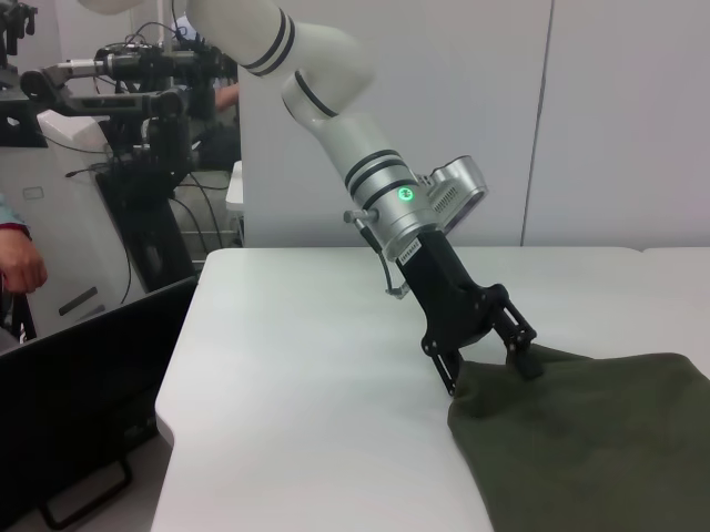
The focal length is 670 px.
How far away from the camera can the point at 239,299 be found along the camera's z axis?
747 mm

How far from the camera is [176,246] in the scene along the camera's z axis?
218.0 centimetres

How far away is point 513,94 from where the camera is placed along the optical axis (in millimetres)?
885

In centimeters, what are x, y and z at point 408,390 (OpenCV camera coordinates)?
(4.0, 10.5, 57.5)

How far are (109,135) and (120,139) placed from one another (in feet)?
0.120

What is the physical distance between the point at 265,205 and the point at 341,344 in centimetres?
34.7

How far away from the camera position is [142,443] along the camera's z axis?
80.9cm

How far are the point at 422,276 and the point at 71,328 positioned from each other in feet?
1.249

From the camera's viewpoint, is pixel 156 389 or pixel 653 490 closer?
pixel 653 490

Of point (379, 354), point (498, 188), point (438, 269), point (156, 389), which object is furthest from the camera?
point (498, 188)

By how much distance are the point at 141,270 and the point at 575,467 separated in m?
1.812

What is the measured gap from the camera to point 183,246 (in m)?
2.214

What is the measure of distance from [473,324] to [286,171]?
1.562ft

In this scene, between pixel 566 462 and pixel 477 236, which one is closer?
pixel 566 462

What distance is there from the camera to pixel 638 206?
0.957 m

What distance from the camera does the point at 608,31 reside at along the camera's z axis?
858mm

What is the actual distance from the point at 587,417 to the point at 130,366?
0.501 metres

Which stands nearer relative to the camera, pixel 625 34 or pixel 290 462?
pixel 290 462

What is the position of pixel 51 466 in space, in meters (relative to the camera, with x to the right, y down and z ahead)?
(-0.322, 0.206, 0.704)

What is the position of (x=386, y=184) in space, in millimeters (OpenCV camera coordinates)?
(21, -71, 571)

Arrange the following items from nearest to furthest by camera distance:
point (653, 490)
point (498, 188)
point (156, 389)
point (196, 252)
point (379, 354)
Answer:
point (653, 490), point (379, 354), point (156, 389), point (498, 188), point (196, 252)

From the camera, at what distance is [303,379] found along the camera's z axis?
0.587 m

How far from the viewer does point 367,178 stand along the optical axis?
575 mm
